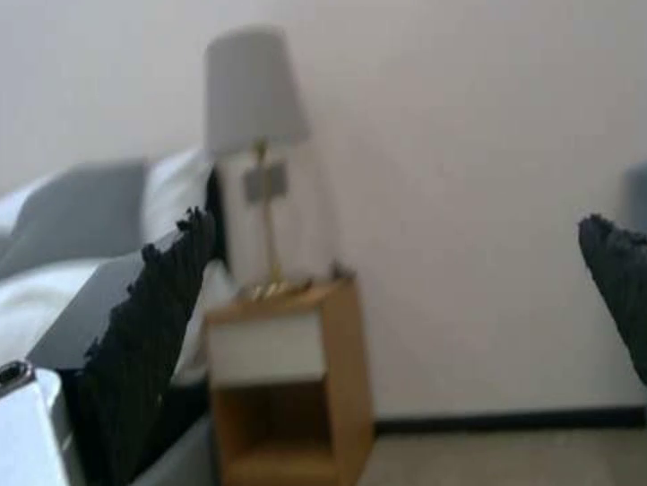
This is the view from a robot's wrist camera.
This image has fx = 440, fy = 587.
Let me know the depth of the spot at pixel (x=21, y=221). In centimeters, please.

Approximately 137.8 centimeters.

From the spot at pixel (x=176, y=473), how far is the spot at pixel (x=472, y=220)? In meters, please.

0.995 meters or so.

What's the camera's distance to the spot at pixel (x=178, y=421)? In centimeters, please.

Roughly 126.1 centimeters from the viewpoint.

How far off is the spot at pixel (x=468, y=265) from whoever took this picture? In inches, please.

Its depth is about 52.6 inches.

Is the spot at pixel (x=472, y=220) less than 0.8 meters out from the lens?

no

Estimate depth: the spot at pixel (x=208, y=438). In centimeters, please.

Roughly 132.5 centimeters from the viewpoint.

